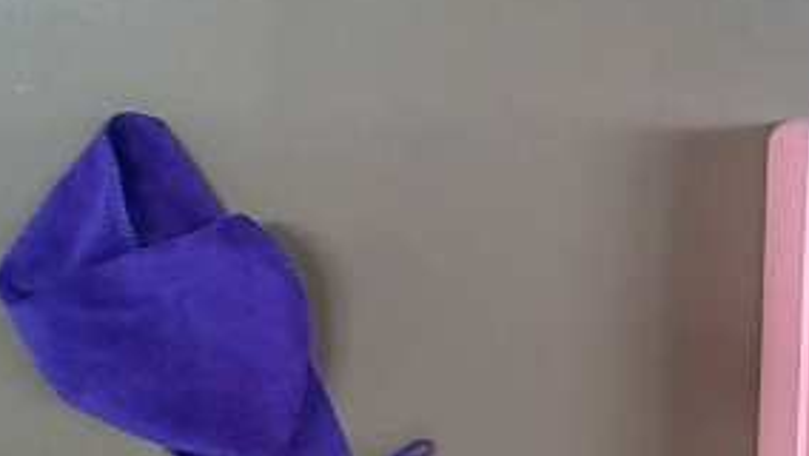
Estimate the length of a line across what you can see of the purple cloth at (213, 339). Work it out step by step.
Real size ≈ 11.2 cm
Edges: (121, 428), (288, 269)
Apparent size = √((288 − 121)² + (428 − 269)²) = 231 px
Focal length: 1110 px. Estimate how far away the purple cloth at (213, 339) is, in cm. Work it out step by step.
Distance from the camera = focal length × real size ÷ apparent size = 1110 × 11.2 ÷ 231 = 53.8 cm
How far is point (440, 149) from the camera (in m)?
0.56
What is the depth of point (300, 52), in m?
0.55
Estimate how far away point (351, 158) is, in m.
0.56
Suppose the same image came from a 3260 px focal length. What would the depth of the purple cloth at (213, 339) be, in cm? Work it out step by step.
Distance from the camera = focal length × real size ÷ apparent size = 3260 × 11.2 ÷ 231 = 158.1 cm
